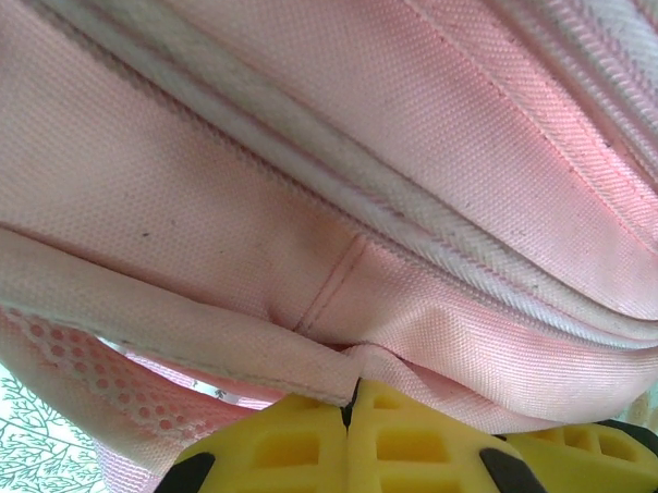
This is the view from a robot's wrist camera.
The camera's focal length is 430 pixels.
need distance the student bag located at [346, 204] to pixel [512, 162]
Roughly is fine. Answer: Roughly 3 centimeters.
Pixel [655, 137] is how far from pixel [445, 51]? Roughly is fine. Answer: Roughly 5 centimeters.
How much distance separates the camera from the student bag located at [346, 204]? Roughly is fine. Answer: Roughly 7 centimeters.
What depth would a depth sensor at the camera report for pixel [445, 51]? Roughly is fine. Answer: Roughly 7 centimeters.
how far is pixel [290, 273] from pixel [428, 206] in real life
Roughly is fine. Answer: Roughly 3 centimeters.
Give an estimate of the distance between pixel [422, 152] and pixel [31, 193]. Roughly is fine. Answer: Roughly 6 centimeters.
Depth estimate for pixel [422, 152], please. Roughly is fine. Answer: Roughly 7 centimeters.
